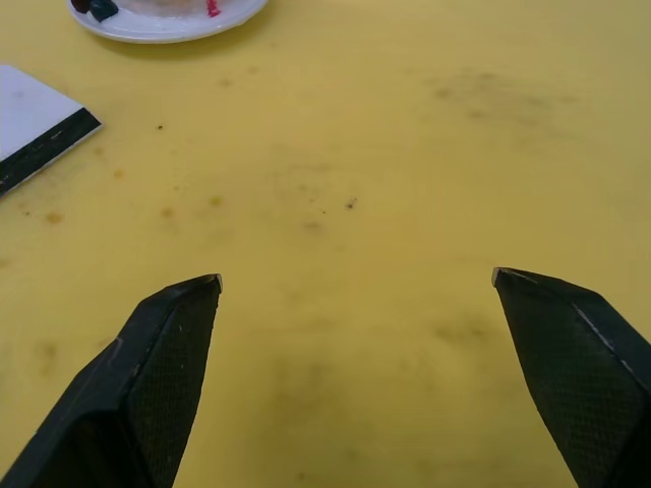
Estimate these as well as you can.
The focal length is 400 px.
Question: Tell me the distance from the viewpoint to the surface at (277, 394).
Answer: 11.8 centimetres

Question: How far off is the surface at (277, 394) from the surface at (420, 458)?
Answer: 4.4 centimetres

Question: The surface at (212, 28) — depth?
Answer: 21.1 centimetres

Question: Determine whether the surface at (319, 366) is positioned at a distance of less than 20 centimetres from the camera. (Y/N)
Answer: Y

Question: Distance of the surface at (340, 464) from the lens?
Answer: 10.8 centimetres

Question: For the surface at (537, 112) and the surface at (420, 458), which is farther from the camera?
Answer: the surface at (537, 112)

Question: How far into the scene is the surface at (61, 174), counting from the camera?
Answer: 17.1 centimetres

